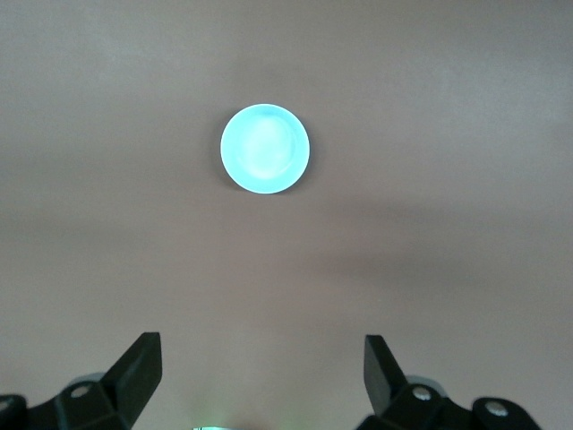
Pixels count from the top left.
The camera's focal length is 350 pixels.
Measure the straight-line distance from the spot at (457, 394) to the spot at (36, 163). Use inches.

about 32.2 in

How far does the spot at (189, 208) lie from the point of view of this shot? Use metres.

about 0.529 m

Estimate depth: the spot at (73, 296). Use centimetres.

about 56.2 cm

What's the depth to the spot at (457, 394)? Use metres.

about 0.652 m

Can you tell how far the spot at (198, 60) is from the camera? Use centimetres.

about 47.3 cm

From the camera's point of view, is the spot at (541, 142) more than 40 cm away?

yes

